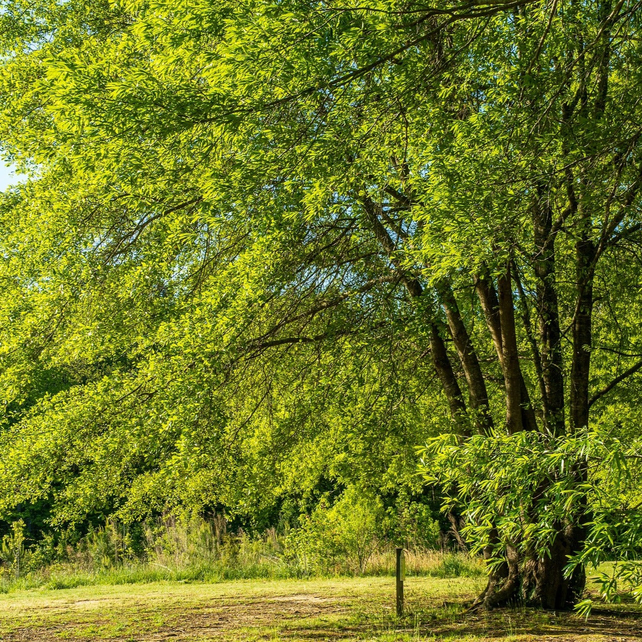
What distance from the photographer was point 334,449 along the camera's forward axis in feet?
30.0

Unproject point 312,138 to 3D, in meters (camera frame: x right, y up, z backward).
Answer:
(-0.06, 1.30, -4.77)

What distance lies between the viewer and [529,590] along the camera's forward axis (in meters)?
7.89

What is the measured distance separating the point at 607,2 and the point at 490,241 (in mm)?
3175

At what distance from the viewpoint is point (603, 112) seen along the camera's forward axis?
576 cm

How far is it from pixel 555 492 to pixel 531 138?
3.33 metres

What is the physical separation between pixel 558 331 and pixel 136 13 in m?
6.06

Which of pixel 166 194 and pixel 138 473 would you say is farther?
pixel 138 473

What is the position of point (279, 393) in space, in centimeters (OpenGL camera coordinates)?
(-55, -94, -878)

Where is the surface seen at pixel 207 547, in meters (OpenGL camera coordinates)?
(-2.52, -5.04, -14.88)

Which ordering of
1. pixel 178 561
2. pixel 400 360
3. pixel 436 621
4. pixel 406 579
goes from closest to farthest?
pixel 436 621
pixel 400 360
pixel 406 579
pixel 178 561

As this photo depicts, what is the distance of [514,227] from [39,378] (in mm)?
5407

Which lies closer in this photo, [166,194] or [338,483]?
[166,194]

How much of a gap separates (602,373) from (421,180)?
5.64 m

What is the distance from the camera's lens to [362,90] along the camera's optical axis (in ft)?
15.8

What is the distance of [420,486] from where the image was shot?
1084cm

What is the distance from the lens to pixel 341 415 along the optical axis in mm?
8664

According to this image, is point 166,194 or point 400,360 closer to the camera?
point 166,194

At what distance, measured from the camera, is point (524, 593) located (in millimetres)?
7758

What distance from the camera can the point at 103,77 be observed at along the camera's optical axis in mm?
4414

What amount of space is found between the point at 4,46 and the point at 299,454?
6317mm

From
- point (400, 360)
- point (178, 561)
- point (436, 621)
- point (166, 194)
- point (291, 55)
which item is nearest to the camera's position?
point (291, 55)

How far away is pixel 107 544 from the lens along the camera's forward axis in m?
15.4
